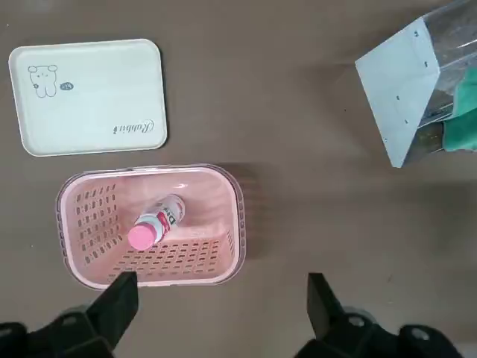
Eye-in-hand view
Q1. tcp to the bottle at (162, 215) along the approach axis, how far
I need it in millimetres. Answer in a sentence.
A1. The gripper's remaining advance to be level with the bottle at (162, 215) is 323 millimetres.

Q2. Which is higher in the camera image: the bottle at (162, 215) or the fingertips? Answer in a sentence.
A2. In the camera image, the bottle at (162, 215) appears higher than the fingertips.

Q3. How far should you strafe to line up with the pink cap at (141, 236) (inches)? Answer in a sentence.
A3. The left-right offset of the pink cap at (141, 236) with respect to the end effector is 6 inches left.

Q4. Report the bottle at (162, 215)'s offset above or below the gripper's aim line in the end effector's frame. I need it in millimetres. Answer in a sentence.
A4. The up/down move of the end effector in its own frame that lines it up with the bottle at (162, 215) is 46 millimetres down.

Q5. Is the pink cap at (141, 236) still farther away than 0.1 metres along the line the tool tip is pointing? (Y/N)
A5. Y.

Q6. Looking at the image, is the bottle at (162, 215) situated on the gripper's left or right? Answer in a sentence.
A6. Relative to my fingers, the bottle at (162, 215) is on my left.

